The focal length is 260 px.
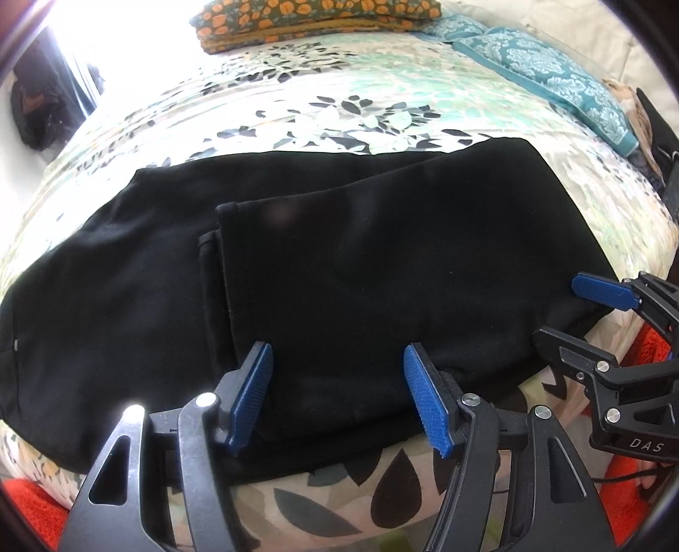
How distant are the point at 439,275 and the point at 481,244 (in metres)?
0.038

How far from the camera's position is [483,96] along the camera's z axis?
1.068 feet

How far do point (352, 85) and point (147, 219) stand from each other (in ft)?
1.146

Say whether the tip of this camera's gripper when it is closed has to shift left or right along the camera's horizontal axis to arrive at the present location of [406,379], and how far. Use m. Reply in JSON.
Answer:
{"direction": "right", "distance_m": 0.031}

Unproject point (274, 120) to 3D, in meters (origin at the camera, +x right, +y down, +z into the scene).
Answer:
(-0.073, -0.189, 0.260)

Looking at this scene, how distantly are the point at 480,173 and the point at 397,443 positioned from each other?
174 millimetres

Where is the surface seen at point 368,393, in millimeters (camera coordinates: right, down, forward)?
(14, 48, 107)

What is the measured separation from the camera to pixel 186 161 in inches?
8.96

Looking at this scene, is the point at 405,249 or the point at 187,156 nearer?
the point at 405,249

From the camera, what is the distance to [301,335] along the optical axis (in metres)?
0.116

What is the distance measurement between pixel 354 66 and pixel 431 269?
498 millimetres

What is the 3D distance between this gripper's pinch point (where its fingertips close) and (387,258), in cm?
5.4

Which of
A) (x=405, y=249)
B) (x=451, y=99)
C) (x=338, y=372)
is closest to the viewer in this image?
(x=338, y=372)

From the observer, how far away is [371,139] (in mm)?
230

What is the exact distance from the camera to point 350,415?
0.102m

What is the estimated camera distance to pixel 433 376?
8.7cm

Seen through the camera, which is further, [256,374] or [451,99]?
[451,99]

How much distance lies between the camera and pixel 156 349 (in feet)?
0.388

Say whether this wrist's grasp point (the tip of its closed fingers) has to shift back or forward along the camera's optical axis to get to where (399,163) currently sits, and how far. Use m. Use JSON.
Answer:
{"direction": "forward", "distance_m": 0.046}

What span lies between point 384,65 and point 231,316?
1.850 ft

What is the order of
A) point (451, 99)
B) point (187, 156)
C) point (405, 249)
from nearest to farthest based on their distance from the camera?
point (405, 249), point (187, 156), point (451, 99)

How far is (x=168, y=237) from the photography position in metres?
0.149

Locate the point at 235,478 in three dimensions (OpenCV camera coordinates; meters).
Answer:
(-0.050, 0.095, 0.095)

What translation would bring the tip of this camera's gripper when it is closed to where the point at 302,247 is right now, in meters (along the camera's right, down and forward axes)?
(-0.017, -0.053, 0.001)

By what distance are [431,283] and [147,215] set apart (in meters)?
0.202

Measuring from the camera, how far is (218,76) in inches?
16.10

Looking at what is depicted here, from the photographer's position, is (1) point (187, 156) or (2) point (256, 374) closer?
(2) point (256, 374)
